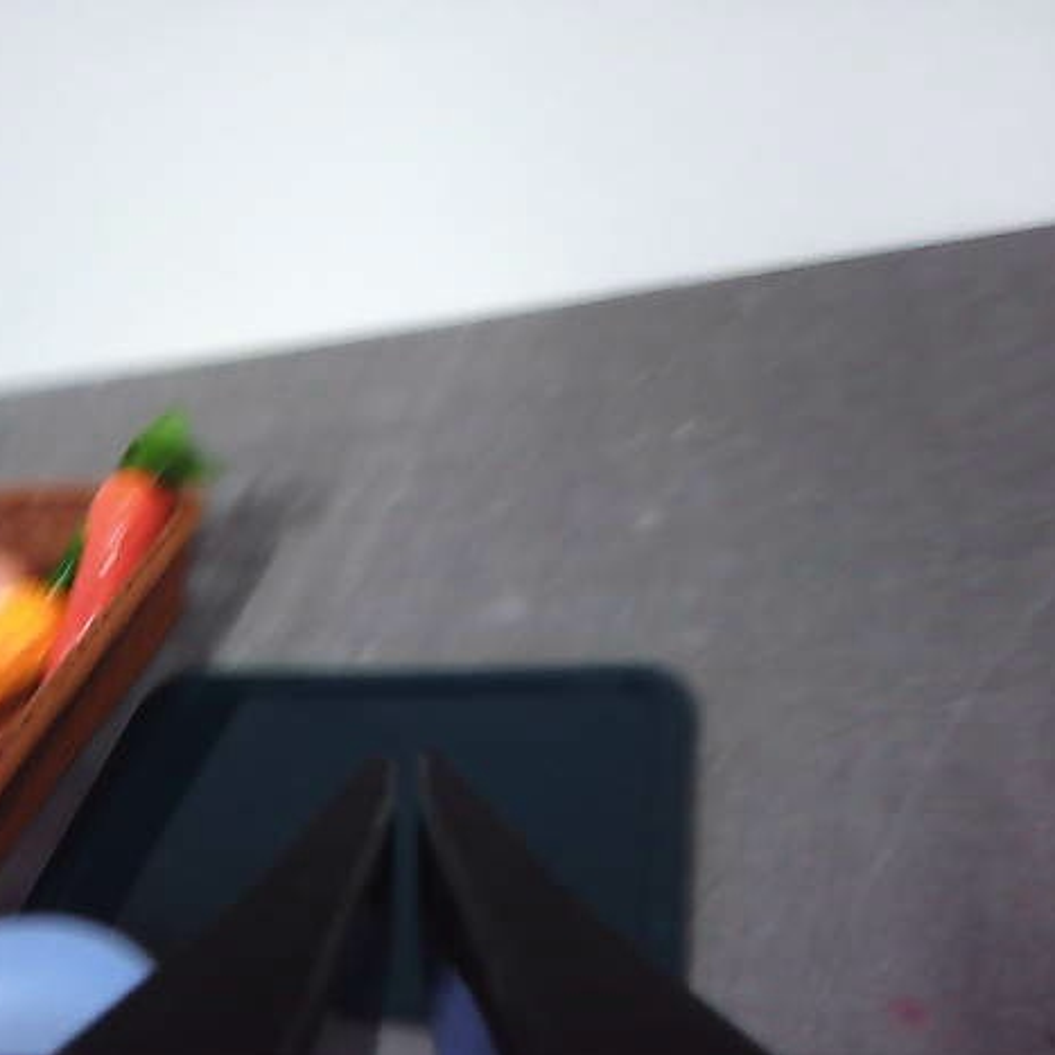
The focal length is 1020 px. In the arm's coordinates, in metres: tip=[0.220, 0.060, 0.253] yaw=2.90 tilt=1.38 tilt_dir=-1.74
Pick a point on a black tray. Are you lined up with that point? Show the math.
Black tray: pixel (561, 769)
Going straight down, the gripper lands: below the picture
Gap right in the picture ≈ -0.004 m
Gap up in the picture ≈ 0.205 m
Picture right, in the arm's axes = (cos(yaw), sin(yaw)) = (cos(2.90), sin(2.90)) = (-0.971, 0.239)
Picture up, in the arm's axes = (-sin(yaw), cos(yaw)) = (-0.239, -0.971)
Move = gap right * picture right + gap up * picture up = -0.004 * (-0.971, 0.239) + 0.205 * (-0.239, -0.971) = (-0.045, -0.200) m
Goal = tip + move = (0.220, 0.060) + (-0.045, -0.200) = (0.175, -0.140) m
Length of the move = sqrt((-0.045)^2 + (-0.200)^2) = 0.205 m
Lined up (within 0.02 m)? 0.205 >= 0.02, so no
